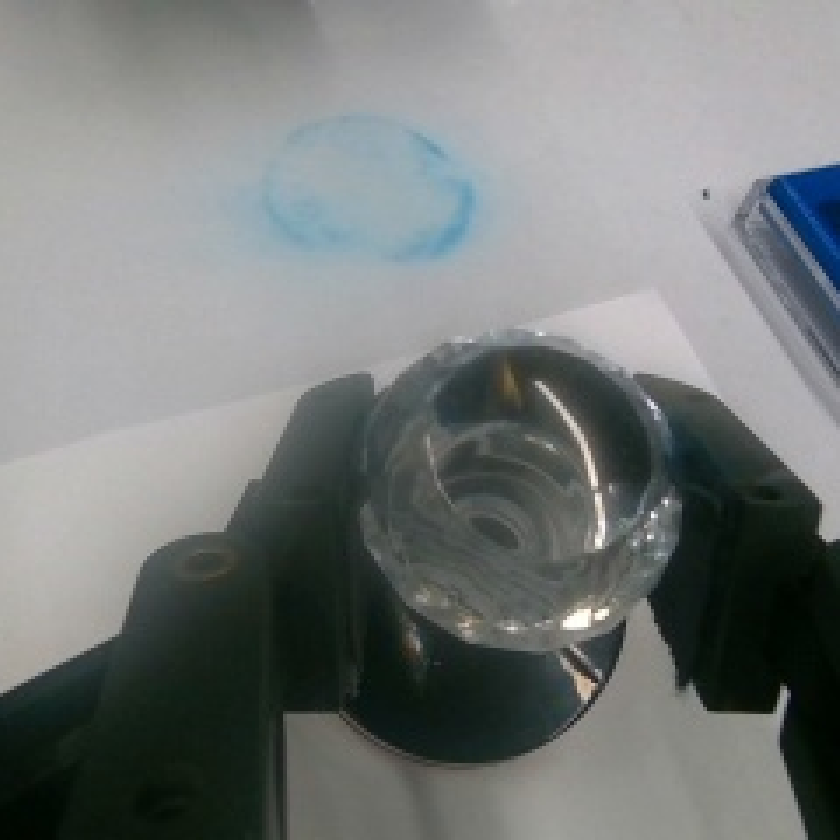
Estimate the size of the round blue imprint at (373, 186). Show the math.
Real size: about 4.8 cm
Opposite edges: (269, 173), (473, 200)
Apparent size = sqrt((473 - 269)^2 + (200 - 173)^2) = 206 px
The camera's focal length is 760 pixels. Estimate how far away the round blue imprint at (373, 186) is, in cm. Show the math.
Depth = focal length * real size / apparent size = 760 * 4.8 / 206 = 17.7 cm
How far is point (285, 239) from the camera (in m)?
0.167
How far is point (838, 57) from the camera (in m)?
0.220
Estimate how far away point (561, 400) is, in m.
0.087
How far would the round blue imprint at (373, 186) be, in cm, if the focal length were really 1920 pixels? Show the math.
Depth = focal length * real size / apparent size = 1920 * 4.8 / 206 = 44.7 cm
